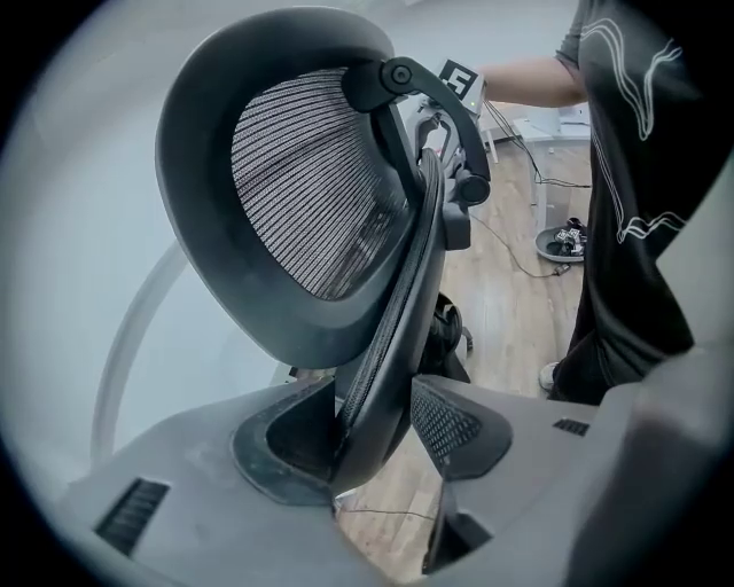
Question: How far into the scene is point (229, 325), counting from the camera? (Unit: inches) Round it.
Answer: 44

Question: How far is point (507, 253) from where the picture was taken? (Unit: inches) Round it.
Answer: 41

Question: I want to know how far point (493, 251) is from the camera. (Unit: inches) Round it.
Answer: 44

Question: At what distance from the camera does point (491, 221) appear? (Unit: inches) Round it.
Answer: 50

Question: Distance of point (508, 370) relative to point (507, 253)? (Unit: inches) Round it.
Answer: 32

